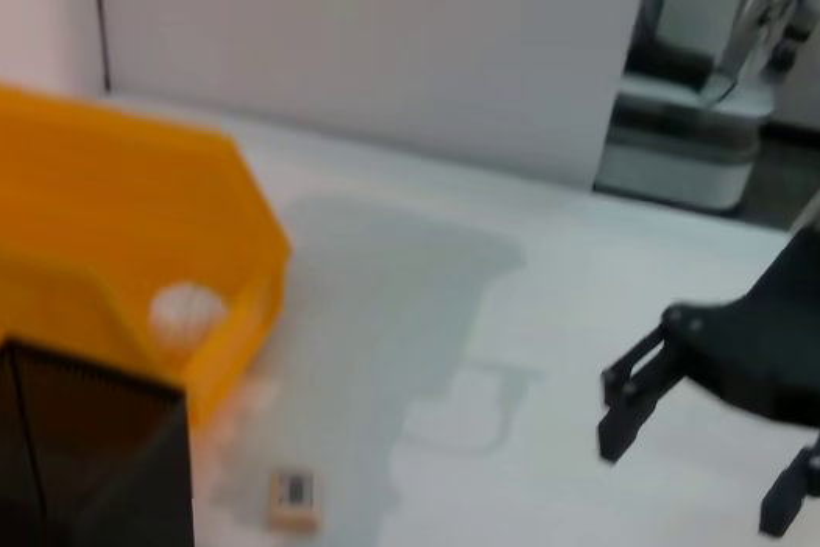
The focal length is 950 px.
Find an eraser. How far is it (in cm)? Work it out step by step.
Position in the image: (293, 505)
Edges: (294, 471), (294, 532)
Size in the image = 532 − 471 = 61 px
Actual size ≈ 3.0 cm
Depth = focal length × actual size ÷ size in the image = 950 × 3.0 ÷ 61 = 46.7 cm
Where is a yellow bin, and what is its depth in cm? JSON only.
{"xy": [69, 209], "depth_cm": 51.4}
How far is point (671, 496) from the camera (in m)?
0.48
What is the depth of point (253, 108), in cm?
77.6
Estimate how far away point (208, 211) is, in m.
0.49
